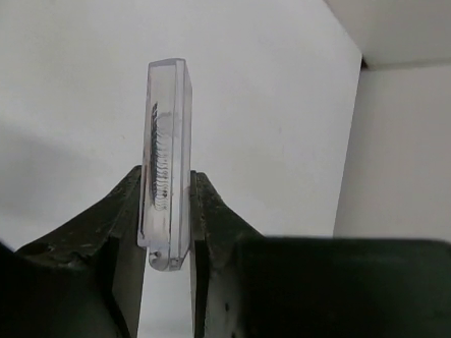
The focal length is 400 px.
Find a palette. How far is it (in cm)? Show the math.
Pixel: (166, 119)
Endpoints: (163, 270), (166, 60)
Span in the image = √((166 − 163)² + (270 − 60)²) = 210 px
Actual span ≈ 6.8 cm
Distance from the camera = focal length × actual span ÷ span in the image = 400 × 6.8 ÷ 210 = 13.0 cm
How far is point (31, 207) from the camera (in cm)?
36.7
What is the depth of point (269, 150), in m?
0.659
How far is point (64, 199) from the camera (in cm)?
39.1
